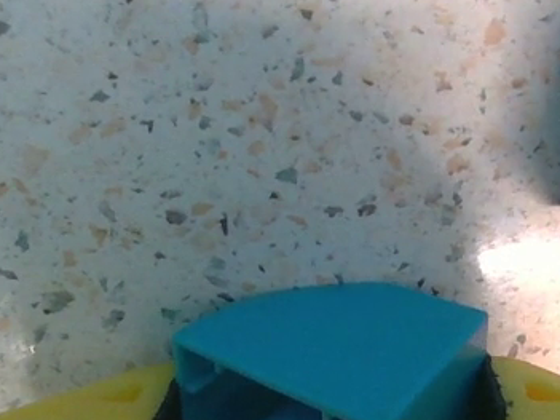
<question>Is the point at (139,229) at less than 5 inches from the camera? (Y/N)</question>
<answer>Y</answer>
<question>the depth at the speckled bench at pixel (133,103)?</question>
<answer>The depth of the speckled bench at pixel (133,103) is 3.2 inches.</answer>
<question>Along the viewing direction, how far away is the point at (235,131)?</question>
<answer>From the lens, the point at (235,131) is about 3.3 inches away.</answer>
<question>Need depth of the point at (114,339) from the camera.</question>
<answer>In this image, the depth of the point at (114,339) is roughly 3.6 inches.</answer>
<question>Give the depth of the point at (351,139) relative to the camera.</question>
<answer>The camera sees the point at (351,139) at a depth of 3.4 inches.</answer>
